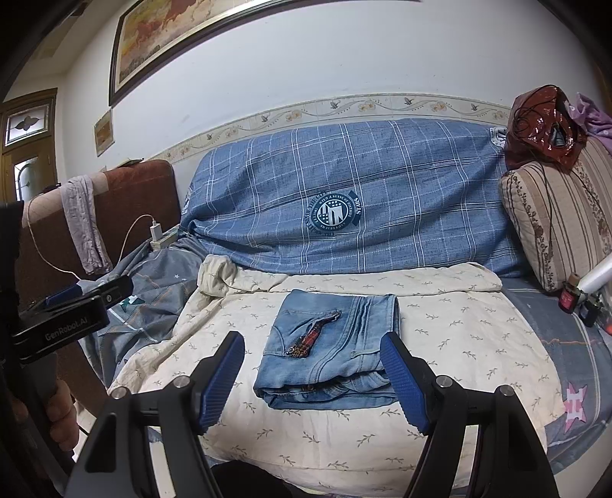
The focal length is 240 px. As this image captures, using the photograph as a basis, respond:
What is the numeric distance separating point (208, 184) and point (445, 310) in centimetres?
77.9

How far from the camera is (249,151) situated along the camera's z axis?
68.9cm

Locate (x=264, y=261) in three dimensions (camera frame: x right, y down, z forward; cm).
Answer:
(-13.5, -2.5, 68.5)

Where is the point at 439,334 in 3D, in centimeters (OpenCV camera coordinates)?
(22.7, 11.4, 36.1)

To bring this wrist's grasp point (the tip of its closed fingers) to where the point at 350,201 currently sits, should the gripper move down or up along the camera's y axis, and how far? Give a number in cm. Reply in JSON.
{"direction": "up", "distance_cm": 22.5}

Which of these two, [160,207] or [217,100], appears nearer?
[217,100]

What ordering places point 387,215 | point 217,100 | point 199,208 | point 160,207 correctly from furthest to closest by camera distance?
point 160,207 → point 217,100 → point 199,208 → point 387,215

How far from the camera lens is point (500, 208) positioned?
1.618 feet

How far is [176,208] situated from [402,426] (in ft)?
4.264

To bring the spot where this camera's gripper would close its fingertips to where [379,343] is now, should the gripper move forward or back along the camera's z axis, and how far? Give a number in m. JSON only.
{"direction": "forward", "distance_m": 0.174}

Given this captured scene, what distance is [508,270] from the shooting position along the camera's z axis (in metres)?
0.497

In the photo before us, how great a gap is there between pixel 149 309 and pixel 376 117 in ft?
3.221

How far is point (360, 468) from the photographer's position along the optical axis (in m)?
0.212

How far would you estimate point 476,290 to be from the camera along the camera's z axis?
42.6 cm

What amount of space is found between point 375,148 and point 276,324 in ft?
1.760

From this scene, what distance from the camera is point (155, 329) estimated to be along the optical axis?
44.9 centimetres

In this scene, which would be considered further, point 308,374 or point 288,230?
point 288,230

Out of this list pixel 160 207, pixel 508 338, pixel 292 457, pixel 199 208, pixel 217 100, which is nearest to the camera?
pixel 292 457

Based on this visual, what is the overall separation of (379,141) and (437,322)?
50.8 cm

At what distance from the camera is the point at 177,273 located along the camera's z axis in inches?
24.38

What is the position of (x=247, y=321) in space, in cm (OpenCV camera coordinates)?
(-14.2, 11.5, 50.3)

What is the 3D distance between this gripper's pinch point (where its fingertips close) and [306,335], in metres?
0.221

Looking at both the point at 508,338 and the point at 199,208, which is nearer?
the point at 508,338

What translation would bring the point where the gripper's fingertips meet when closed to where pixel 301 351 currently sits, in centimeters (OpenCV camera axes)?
(-1.4, 7.7, 18.5)

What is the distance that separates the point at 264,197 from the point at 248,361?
495 millimetres

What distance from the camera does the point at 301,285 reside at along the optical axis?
23.67 inches

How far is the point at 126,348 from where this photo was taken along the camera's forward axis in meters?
0.371
